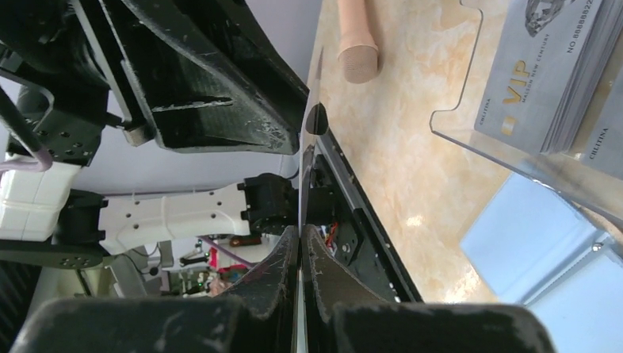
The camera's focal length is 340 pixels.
the card holder at (529, 237) distance from lens:
23.5cm
the spot at (429, 289) distance to camera:
34.9cm
the spot at (352, 332) compared to the spot at (609, 62), nearer:
the spot at (352, 332)
